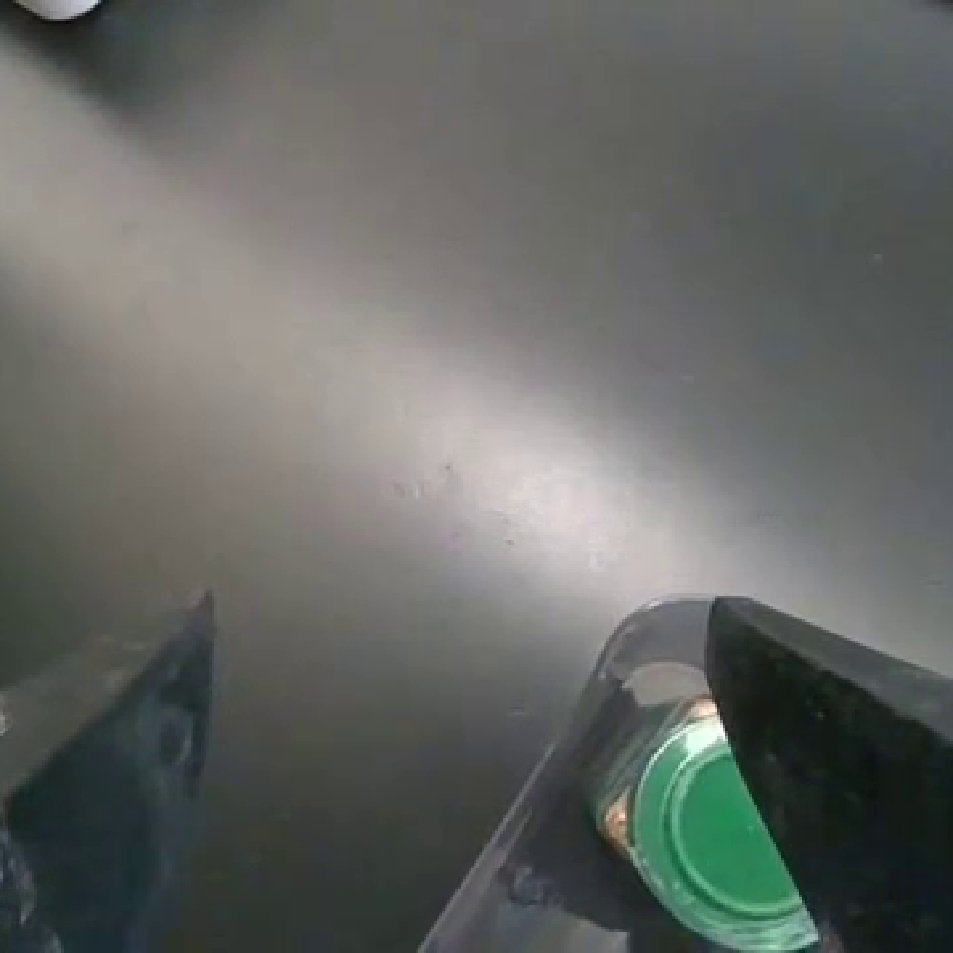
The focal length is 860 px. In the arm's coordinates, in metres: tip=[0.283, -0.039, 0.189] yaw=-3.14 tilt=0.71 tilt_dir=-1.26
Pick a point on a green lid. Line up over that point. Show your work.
Green lid: at (708, 861)
Spot straight below the gripper: (563, 707)
Error right in the image: about 0.032 m
Error up in the image: about -0.035 m
Image right, in the arm's axes = (cos(yaw), sin(yaw)) = (cos(-3.14), sin(-3.14)) = (-1.000, -0.002)
Image up, in the arm's axes = (-sin(yaw), cos(yaw)) = (0.002, -1.000)
Move = error right * image right + error up * image up = 0.032 * (-1.000, -0.002) + (-0.035) * (0.002, -1.000) = (-0.032, 0.035) m
Target = tip + move = (0.283, -0.039) + (-0.032, 0.035) = (0.251, -0.004) m
Distance to move = sqrt((-0.032)^2 + 0.035^2) = 0.047 m
Lined up before moving (within 0.02 m)? 0.047 >= 0.02, so no
